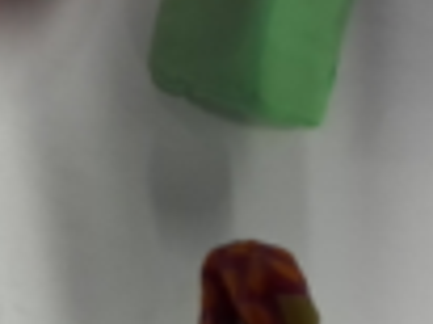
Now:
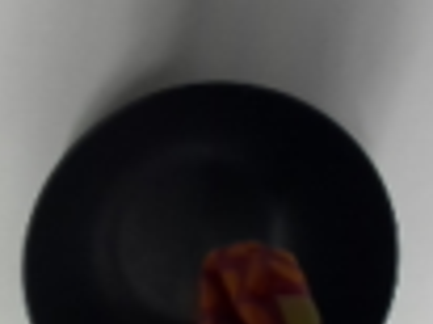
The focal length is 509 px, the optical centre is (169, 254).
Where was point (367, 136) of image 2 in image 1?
out of view
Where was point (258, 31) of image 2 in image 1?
out of view
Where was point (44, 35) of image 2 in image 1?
out of view
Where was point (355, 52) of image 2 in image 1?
out of view
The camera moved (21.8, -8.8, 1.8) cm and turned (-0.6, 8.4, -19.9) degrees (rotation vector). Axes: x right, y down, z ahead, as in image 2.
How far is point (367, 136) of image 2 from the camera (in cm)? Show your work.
Match in image 1: out of view, so can't triangulate
Depth ≈ 28.5 cm
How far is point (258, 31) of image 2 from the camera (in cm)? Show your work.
Match in image 1: out of view, so can't triangulate
Depth ≈ 26.4 cm
